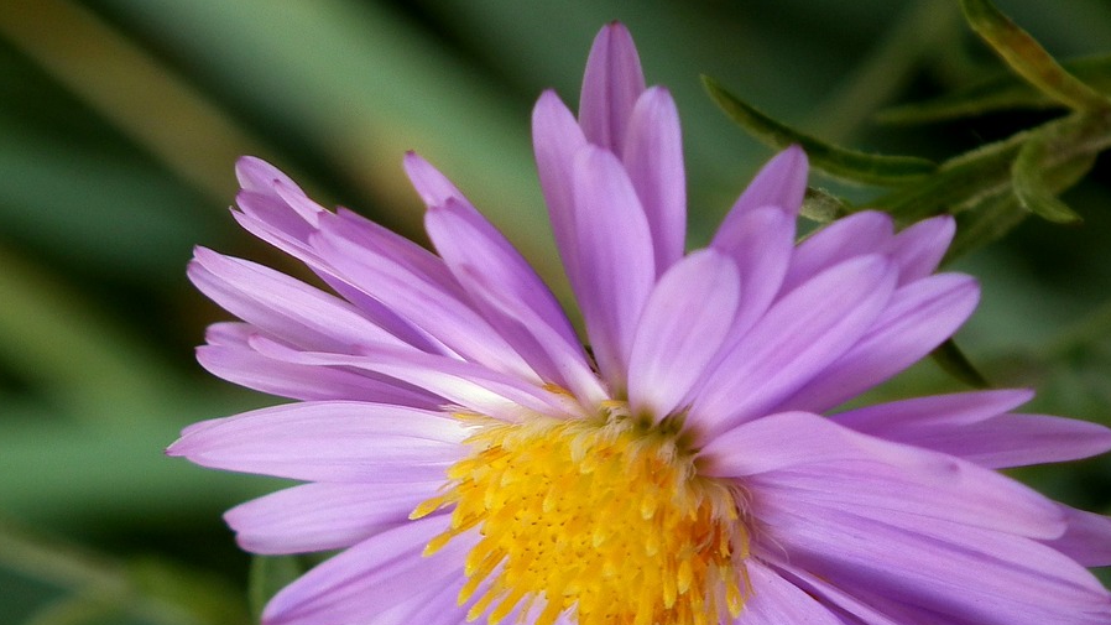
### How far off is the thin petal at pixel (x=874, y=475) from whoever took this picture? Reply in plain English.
Roughly 6.4 cm from the viewpoint.

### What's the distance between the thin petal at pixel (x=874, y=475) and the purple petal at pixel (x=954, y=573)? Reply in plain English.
They're about 0.5 cm apart.

